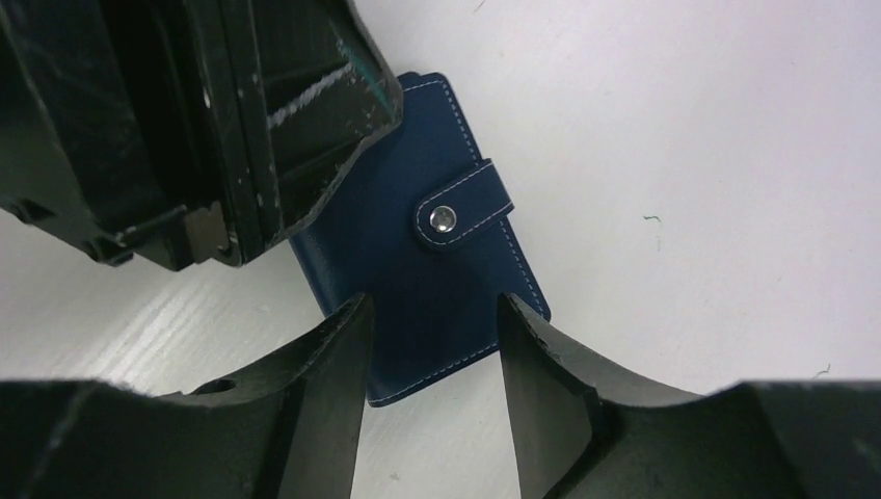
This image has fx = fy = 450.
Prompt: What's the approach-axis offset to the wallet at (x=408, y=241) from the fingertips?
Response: 19mm

